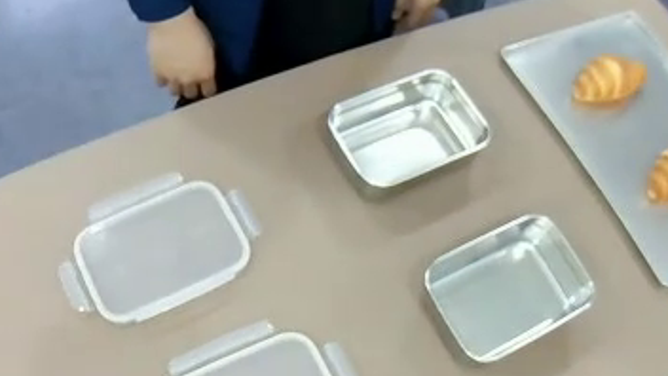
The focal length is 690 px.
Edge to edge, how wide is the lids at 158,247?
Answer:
Approx. 0.199 m.
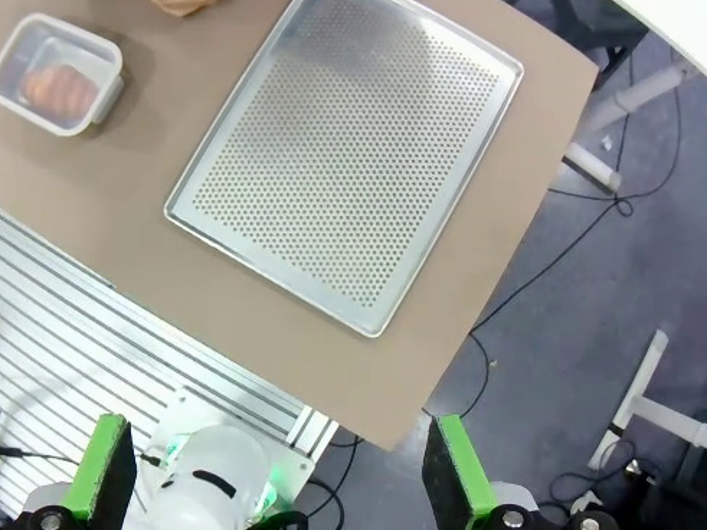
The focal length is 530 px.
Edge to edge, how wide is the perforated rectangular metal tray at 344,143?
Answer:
Approx. 0.309 m.
